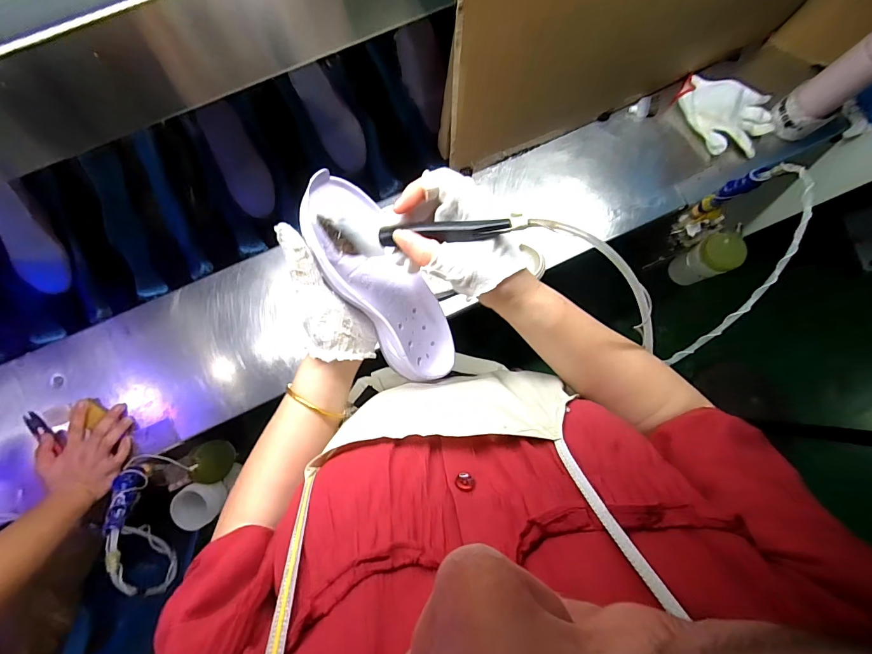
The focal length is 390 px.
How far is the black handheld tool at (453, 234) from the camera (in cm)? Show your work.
Edge pixels: (378, 236), (512, 226)
Actual size across the line of sight: about 10.0 cm
Size in the image = sqrt((512 - 378)^2 + (236 - 226)^2) = 134 px
Distance = focal length * actual size / size in the image = 390 * 10.0 / 134 = 29.1 cm
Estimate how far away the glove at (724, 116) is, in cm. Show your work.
Edge pixels: (682, 115), (771, 115)
Actual size across the line of sight: about 16.2 cm
Size in the image = 771 - 682 = 89 px
Distance = focal length * actual size / size in the image = 390 * 16.2 / 89 = 71.0 cm
